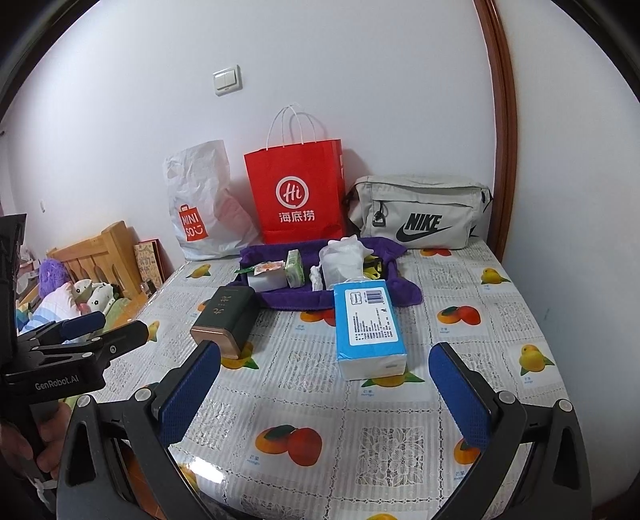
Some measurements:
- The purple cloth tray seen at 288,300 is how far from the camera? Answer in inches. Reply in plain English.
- The estimated depth of the purple cloth tray seen at 288,300 from the camera is 17.4 in.
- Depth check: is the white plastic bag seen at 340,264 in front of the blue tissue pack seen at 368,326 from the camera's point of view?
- no
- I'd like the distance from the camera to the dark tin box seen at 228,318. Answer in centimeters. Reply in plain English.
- The dark tin box seen at 228,318 has a depth from the camera of 36.6 cm.
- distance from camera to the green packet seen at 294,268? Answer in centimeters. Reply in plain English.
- The green packet seen at 294,268 is at a depth of 48.8 cm.
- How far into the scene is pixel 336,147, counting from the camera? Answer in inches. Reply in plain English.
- The camera sees pixel 336,147 at a depth of 22.1 in.
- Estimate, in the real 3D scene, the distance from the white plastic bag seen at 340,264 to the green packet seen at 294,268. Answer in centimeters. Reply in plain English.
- The distance separating the white plastic bag seen at 340,264 and the green packet seen at 294,268 is roughly 9.2 cm.
